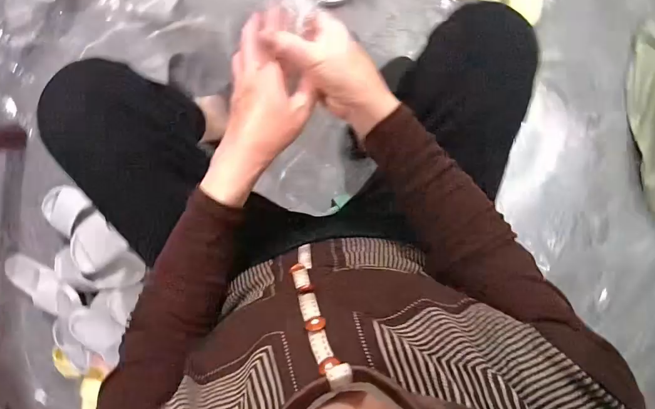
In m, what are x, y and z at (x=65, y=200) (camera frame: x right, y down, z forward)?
(-0.620, -0.020, 0.766)

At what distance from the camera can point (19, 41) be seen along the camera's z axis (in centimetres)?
66.8

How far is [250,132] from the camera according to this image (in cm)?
32.1

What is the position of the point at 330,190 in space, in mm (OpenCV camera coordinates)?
(7, -31, 831)

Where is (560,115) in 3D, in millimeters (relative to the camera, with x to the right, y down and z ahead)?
(559, -219, 784)

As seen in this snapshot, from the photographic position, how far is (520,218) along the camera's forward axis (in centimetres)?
75.5

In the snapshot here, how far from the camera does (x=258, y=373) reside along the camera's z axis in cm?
22.5

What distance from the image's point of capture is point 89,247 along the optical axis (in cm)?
72.1

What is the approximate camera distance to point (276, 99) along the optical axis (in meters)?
0.324

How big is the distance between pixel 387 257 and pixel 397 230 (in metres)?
0.029

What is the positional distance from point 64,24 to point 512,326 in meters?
1.020

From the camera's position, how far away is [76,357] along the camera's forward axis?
2.656ft

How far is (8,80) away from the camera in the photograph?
70.1cm

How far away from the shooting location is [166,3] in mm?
719
